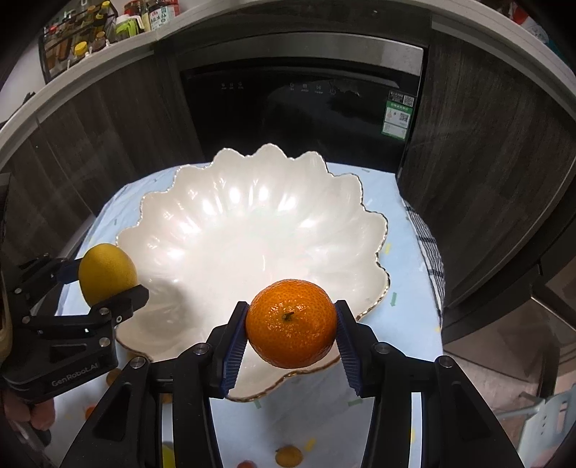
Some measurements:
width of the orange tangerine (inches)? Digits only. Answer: 1.7
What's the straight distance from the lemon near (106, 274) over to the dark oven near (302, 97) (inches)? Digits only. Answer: 16.3
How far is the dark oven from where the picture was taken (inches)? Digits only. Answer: 13.9
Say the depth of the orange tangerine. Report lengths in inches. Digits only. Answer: 3.6
